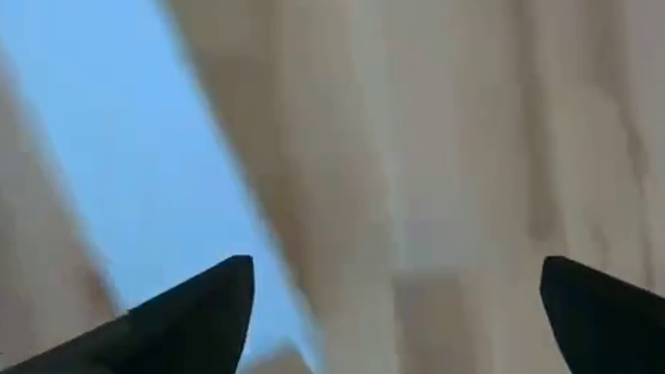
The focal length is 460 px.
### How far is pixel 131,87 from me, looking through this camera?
About 200 mm from the camera.

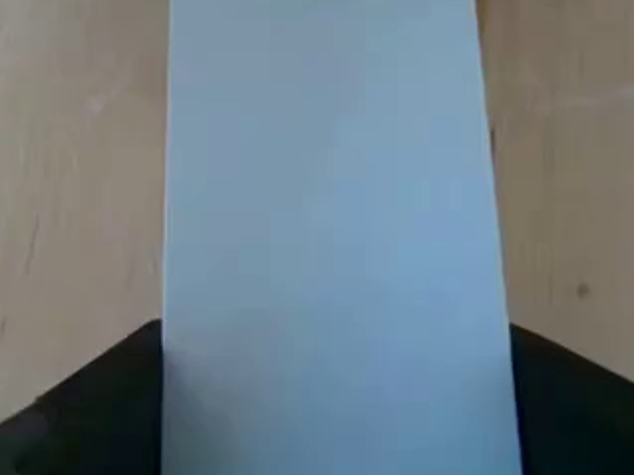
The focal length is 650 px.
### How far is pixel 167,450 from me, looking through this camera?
About 85 mm from the camera.

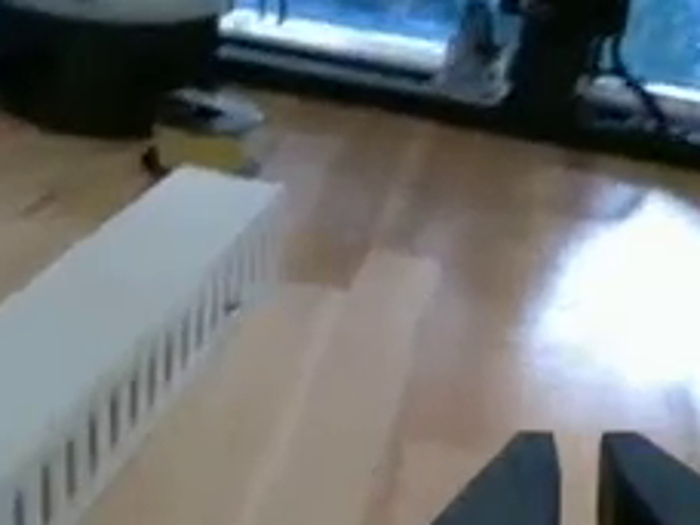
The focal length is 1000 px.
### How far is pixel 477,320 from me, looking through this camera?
About 460 mm from the camera.

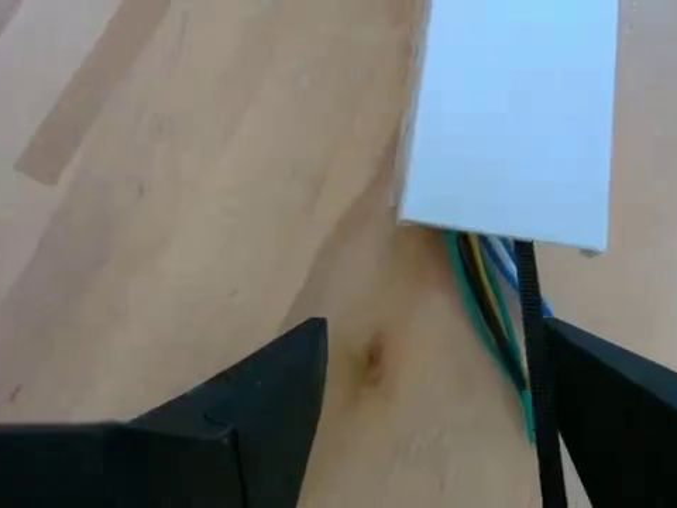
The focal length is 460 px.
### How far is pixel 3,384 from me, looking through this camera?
About 143 mm from the camera.

